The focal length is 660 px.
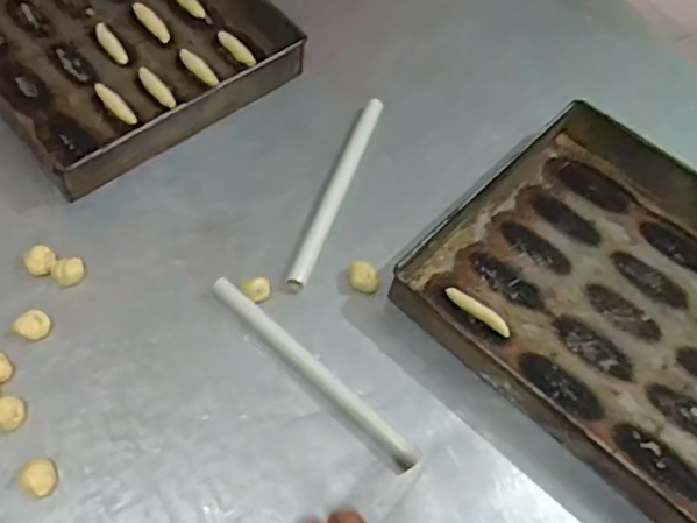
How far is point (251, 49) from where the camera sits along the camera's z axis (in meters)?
0.87

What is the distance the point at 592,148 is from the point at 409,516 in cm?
50.7

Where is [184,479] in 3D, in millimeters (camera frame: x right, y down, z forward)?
(-152, 200, 603)

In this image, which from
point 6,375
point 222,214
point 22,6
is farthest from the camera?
point 22,6

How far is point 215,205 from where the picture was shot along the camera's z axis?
2.481ft

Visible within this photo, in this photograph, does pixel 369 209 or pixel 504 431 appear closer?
pixel 504 431

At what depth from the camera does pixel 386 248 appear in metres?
0.74

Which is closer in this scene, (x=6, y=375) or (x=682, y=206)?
(x=6, y=375)

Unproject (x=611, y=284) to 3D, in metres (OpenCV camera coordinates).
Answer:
(0.293, 0.026, 0.762)

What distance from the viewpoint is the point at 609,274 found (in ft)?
2.52

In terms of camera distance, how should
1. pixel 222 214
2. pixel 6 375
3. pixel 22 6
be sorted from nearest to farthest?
pixel 6 375
pixel 222 214
pixel 22 6

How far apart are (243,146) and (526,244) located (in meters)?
0.36

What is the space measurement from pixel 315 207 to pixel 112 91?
0.996 feet

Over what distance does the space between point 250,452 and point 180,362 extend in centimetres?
11.6

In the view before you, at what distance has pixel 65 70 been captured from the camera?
32.77 inches

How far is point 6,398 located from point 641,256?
0.69 m

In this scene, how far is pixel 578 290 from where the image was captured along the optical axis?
0.75m

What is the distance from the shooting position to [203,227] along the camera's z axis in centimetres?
73.6

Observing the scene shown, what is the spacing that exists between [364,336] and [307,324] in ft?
0.20

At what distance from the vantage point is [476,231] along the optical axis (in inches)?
30.41

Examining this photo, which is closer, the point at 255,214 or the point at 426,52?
the point at 255,214

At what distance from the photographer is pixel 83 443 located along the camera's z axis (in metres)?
0.61

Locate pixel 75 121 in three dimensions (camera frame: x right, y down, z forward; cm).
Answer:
(-33.4, -17.0, 78.7)
